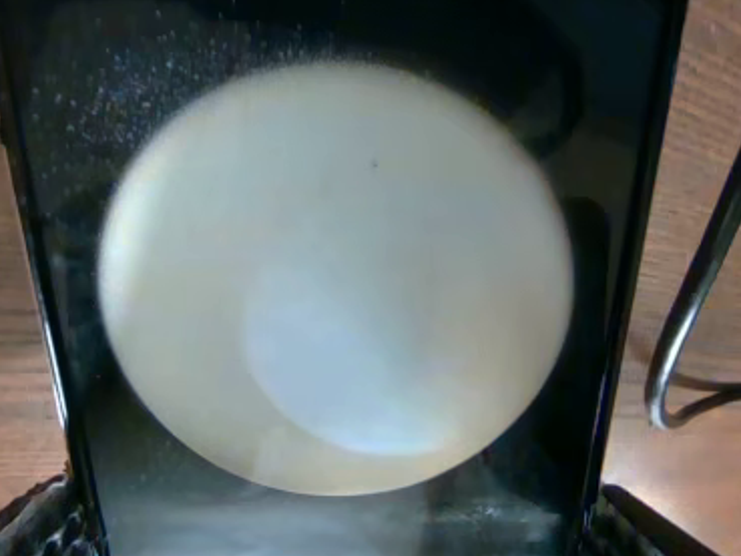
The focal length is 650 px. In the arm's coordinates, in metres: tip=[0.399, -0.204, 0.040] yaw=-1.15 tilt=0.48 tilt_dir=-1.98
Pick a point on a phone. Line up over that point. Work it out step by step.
Phone: pixel (529, 13)
Going straight down, the gripper lands at: (340, 517)
Gap right in the image ≈ 0.026 m
Gap up in the image ≈ 0.064 m
Image right, in the arm's axes = (cos(yaw), sin(yaw)) = (cos(-1.15), sin(-1.15)) = (0.408, -0.913)
Image up, in the arm's axes = (-sin(yaw), cos(yaw)) = (0.913, 0.408)
Move = gap right × image right + gap up × image up = 0.026 × (0.408, -0.913) + 0.064 × (0.913, 0.408) = (0.069, 0.002) m
New position = tip + move = (0.399, -0.204) + (0.069, 0.002) = (0.468, -0.202) m
Distance to move = √(0.069² + 0.002²) = 0.069 m
Lined up to begin with (within 0.02 m)? 0.069 ≥ 0.02, so no
